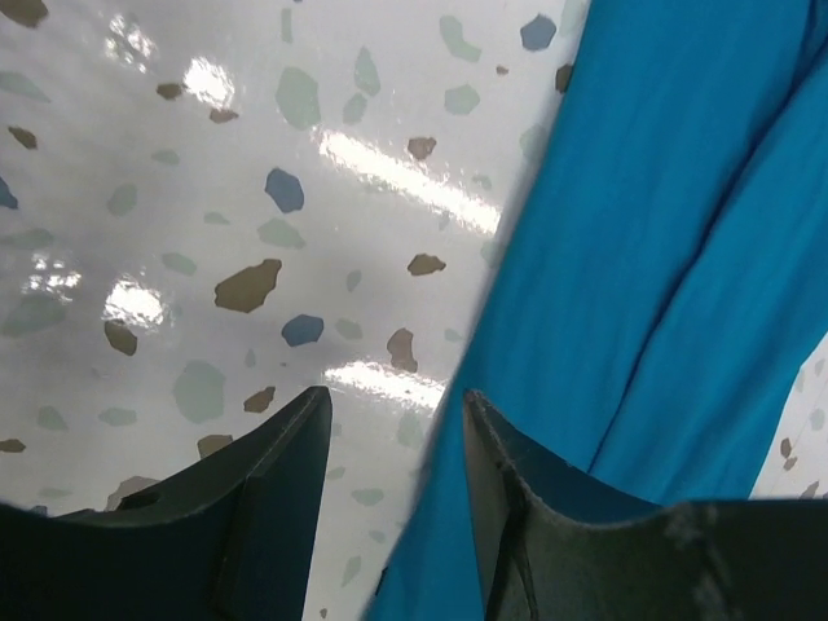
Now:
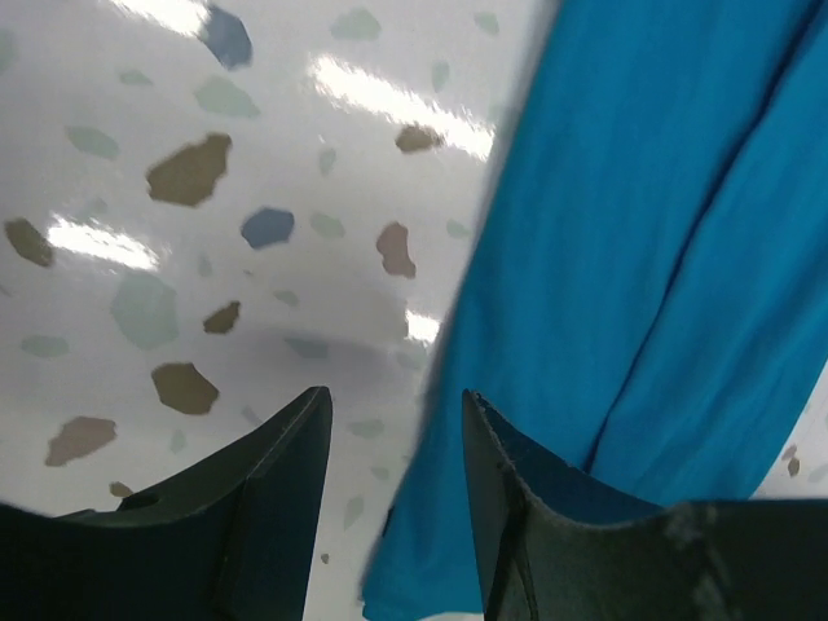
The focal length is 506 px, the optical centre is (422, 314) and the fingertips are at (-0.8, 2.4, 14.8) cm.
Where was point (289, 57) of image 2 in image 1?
[331, 204]
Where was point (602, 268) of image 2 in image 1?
[570, 370]
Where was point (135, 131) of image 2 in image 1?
[210, 256]
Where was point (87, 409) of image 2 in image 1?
[142, 470]
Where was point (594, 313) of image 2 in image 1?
[564, 408]
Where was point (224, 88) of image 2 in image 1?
[280, 226]
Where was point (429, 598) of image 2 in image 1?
out of view
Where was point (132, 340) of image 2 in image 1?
[186, 415]
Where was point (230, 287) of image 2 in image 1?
[269, 375]
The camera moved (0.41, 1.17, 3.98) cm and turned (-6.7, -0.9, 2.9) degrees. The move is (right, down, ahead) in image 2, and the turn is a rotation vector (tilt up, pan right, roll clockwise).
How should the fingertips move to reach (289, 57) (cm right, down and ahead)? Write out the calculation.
Same point in image 1: (331, 204)
Lens distortion: small
Without the rotation = (331, 204) rotated by (6.7, 0.9, -2.9) degrees = (329, 145)
Disparity in y = 145 - 57 = 88 px
Pixels from centre = 145 - 314 = -169 px
Depth = (focal length * move down - pixels from centre * move ahead) / disparity = (506 * 1.17 - (-169) * 3.98) / 88 = (592.02 - (-672.62)) / 88 = 1264.64 / 88 = 14.4 cm
Right of the camera = (x - centre x) * depth / focal length = (289 - 422) * 14.4 / 506 = -3.8 cm
Down from the camera = (y - centre y) * depth / focal length = (57 - 314) * 14.4 / 506 = -7.3 cm
Offset = (right, down, depth) - fingertips = (-3.8, -7.3, 14.4) - (-0.8, 2.4, 14.8) = (-3.0, -9.7, -0.4) cm
Between the fingers? no
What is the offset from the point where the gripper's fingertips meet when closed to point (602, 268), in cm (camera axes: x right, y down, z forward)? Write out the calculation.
Same point in image 1: (570, 370)
Lens distortion: small
Without the rotation = (570, 370) rotated by (6.7, 0.9, -2.9) degrees = (579, 303)
Disparity in y = 303 - 268 = 35 px
Pixels from centre = 303 - 314 = -11 px
Depth = (focal length * move down - pixels from centre * move ahead) / disparity = (506 * 1.17 - (-11) * 3.98) / 35 = (592.02 - (-43.78)) / 35 = 635.8 / 35 = 18.2 cm
Right of the camera = (x - centre x) * depth / focal length = (602 - 422) * 18.2 / 506 = 6.5 cm
Down from the camera = (y - centre y) * depth / focal length = (268 - 314) * 18.2 / 506 = -1.7 cm
Offset = (right, down, depth) - fingertips = (6.5, -1.7, 18.2) - (-0.8, 2.4, 14.8) = (7.3, -4.1, 3.4) cm
Between the fingers? no
